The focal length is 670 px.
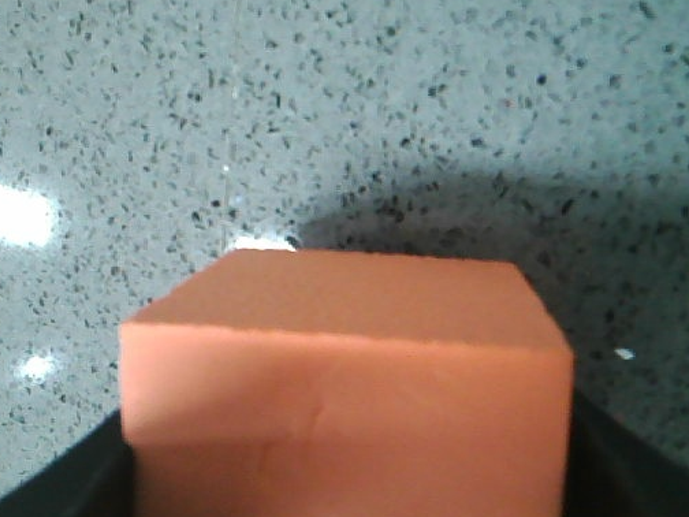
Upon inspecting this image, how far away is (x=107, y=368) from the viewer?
0.19m

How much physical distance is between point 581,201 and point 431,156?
3.2 cm

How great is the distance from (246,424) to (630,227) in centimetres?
8.7

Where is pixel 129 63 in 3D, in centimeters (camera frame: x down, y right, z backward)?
(-4.9, -5.5, -17.0)

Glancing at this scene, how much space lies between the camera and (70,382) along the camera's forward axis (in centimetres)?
19.4

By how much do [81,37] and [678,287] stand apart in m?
0.15

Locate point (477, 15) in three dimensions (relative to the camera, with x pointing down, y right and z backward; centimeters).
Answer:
(-5.0, 2.7, -13.7)

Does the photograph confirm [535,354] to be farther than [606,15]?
No

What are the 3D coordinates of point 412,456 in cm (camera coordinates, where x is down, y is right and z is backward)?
(2.5, 0.8, -8.5)

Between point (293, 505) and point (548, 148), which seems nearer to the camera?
point (293, 505)

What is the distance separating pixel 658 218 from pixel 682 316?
0.02 metres

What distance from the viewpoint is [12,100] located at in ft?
0.61

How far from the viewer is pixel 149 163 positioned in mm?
173

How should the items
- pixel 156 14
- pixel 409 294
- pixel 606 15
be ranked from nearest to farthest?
pixel 409 294 < pixel 606 15 < pixel 156 14

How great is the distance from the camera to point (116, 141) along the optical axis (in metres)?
0.17

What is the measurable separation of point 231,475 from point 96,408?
0.12 m

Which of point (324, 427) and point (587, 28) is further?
point (587, 28)

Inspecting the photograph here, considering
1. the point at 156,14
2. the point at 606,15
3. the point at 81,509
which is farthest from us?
the point at 156,14

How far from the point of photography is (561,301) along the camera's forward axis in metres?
0.14

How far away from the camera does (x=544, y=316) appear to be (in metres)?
0.10

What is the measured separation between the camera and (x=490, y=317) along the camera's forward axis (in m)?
0.09

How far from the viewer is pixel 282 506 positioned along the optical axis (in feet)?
0.29

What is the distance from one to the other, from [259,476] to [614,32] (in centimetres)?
10.3
